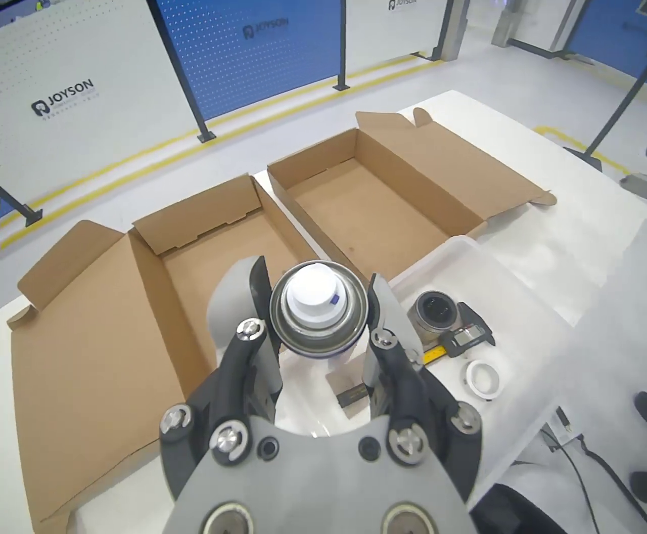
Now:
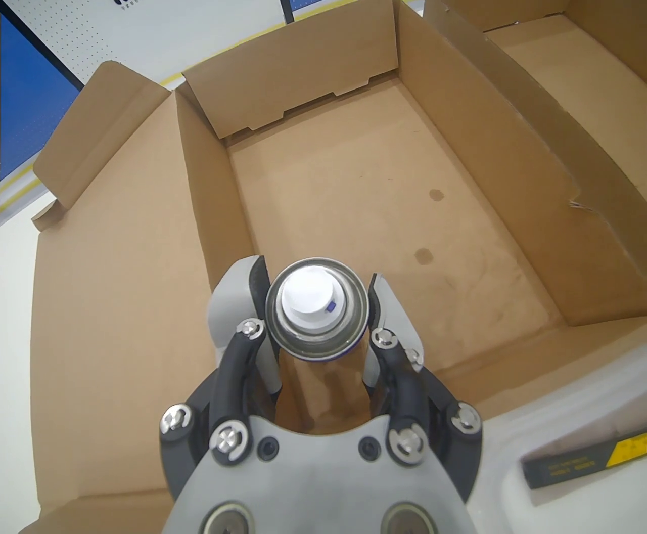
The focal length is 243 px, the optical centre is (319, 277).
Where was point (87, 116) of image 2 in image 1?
[65, 251]
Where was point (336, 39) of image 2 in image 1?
[223, 198]
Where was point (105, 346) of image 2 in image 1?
[90, 393]
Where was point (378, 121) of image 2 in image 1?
[253, 236]
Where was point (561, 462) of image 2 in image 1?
[356, 393]
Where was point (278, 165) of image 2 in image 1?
[196, 266]
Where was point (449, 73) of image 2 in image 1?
[279, 215]
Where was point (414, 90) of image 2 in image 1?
[271, 218]
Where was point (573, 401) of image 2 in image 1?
[360, 362]
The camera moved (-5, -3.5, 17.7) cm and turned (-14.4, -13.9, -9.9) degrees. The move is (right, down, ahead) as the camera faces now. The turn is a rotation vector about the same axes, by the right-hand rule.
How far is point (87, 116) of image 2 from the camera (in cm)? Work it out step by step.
Match in image 1: (65, 251)
Lens distortion: too large to triangulate
Estimated depth: about 21.0 cm
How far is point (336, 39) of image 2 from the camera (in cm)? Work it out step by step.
Match in image 1: (223, 198)
Lens distortion: too large to triangulate
Estimated depth: about 21.0 cm
